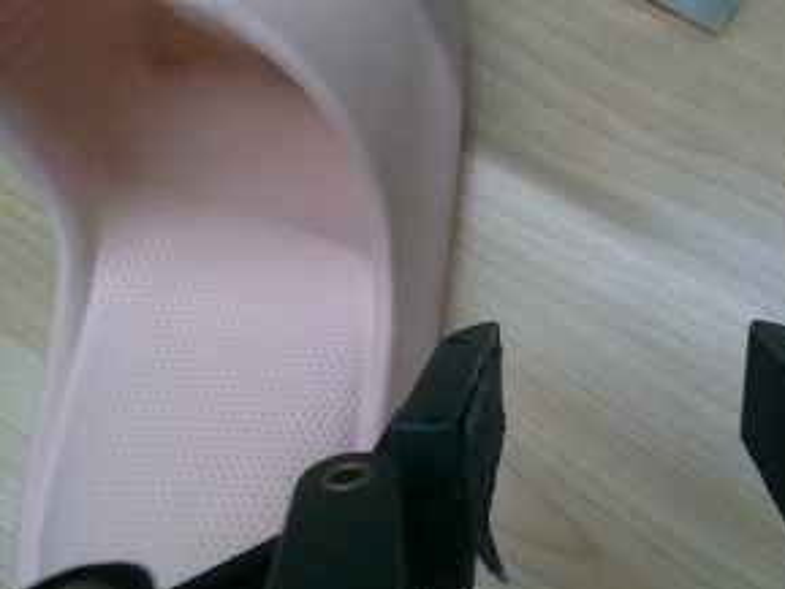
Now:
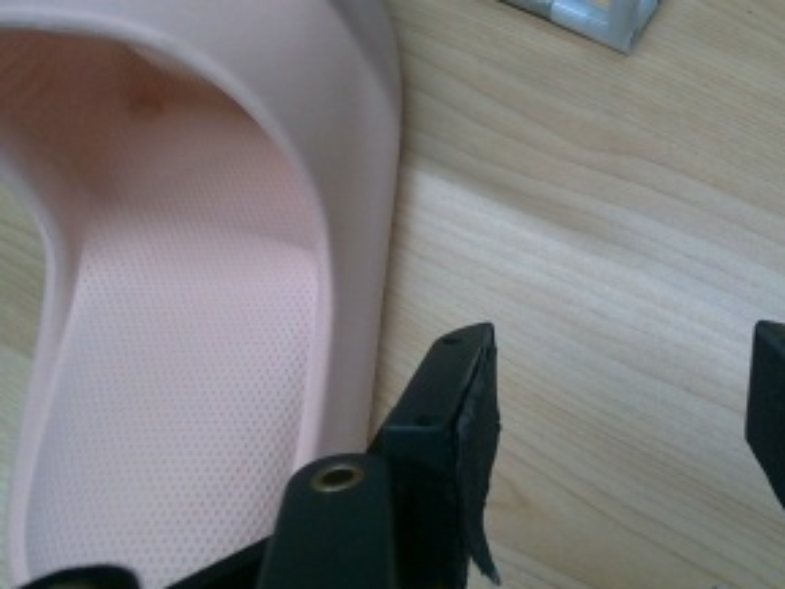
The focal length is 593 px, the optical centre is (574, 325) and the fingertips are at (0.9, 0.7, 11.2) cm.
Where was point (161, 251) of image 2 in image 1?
[191, 240]
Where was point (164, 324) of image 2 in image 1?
[196, 328]
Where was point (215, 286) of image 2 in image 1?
[255, 286]
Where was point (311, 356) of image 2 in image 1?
[367, 367]
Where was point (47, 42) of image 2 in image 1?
out of view
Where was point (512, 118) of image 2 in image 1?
[586, 102]
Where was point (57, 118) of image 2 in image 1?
[69, 79]
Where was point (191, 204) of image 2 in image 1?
[225, 188]
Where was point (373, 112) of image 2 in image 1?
[438, 91]
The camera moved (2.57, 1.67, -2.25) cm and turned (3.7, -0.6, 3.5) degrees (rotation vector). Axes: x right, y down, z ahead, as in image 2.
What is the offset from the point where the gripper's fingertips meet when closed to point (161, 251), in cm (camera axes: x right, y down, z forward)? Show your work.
Same point in image 1: (191, 240)
Lens distortion: small
With the camera's turn undone = (191, 240) rotated by (-3.7, 0.6, -3.5) degrees = (199, 302)
Parallax in y = 302 - 251 = 51 px
Pixels from centre = 302 - 325 = -23 px
Depth = (focal length * move down - pixels from centre * move ahead) / parallax = (593 * 1.67 - (-23) * (-2.25)) / 51 = (990.31 - 51.75) / 51 = 938.56 / 51 = 18.4 cm
Right of the camera: about -13.0 cm
Down from the camera: about -2.3 cm
From the fingertips = (right, down, depth) - fingertips = (-13.0, -2.3, 18.4) - (0.9, 0.7, 11.2) = (-13.9, -3.0, 7.2) cm
Would the fingertips close on that exact spot? no
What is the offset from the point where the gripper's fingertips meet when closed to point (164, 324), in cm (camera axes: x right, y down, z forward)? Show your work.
Same point in image 1: (196, 328)
Lens distortion: small
With the camera's turn undone = (196, 328) rotated by (-3.7, 0.6, -3.5) degrees = (205, 389)
Parallax in y = 389 - 324 = 65 px
Pixels from centre = 389 - 325 = 64 px
Depth = (focal length * move down - pixels from centre * move ahead) / parallax = (593 * 1.67 - 64 * (-2.25)) / 65 = (990.31 - (-144)) / 65 = 1134.31 / 65 = 17.5 cm
Right of the camera: about -12.3 cm
Down from the camera: about 0.0 cm
From the fingertips = (right, down, depth) - fingertips = (-12.3, 0.0, 17.5) - (0.9, 0.7, 11.2) = (-13.2, -0.7, 6.3) cm
Would the fingertips close on that exact spot? no
